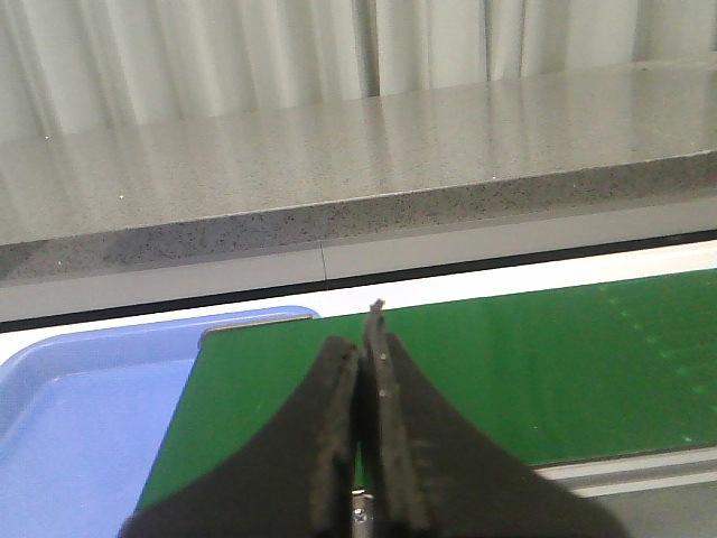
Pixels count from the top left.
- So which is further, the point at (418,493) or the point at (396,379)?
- Out of the point at (418,493) and the point at (396,379), the one further from the camera is the point at (396,379).
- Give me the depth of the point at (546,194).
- The scene depth at the point at (546,194) is 53.5 centimetres.
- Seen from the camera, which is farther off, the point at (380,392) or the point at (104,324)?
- Of the two, the point at (380,392) and the point at (104,324), the farther is the point at (104,324).
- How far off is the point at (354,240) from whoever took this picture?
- From where the picture was taken, the point at (354,240) is about 54.8 centimetres away.
